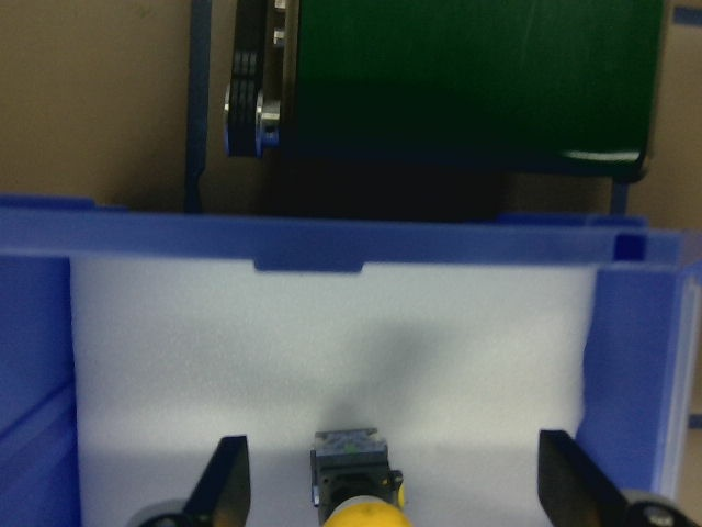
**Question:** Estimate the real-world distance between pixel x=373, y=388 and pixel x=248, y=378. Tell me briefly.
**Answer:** About 6.2 centimetres, straight-line.

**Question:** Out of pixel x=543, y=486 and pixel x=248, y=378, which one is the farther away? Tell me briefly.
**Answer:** It's pixel x=248, y=378.

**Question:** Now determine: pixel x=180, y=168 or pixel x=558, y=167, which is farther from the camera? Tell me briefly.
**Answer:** Pixel x=180, y=168 is deeper.

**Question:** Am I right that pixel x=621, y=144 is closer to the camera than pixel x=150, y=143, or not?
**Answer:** Yes

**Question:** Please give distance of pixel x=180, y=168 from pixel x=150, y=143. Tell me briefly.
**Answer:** Best guess: 2.0 centimetres.

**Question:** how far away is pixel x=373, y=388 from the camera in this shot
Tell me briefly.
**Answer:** I'd say 25.6 centimetres.

